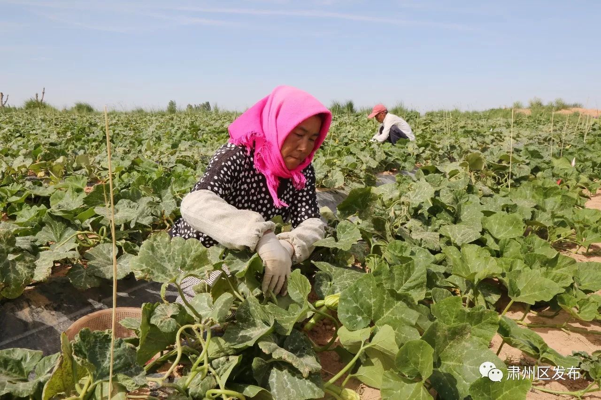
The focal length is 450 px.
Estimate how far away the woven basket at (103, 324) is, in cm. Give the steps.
Endpoints: (65, 333), (141, 310)
True size ≈ 29.7 cm
Apparent size = sqrt((141 - 65)^2 + (333 - 310)^2) = 79 px
Depth = focal length * true size / apparent size = 450 * 29.7 / 79 = 169.2 cm
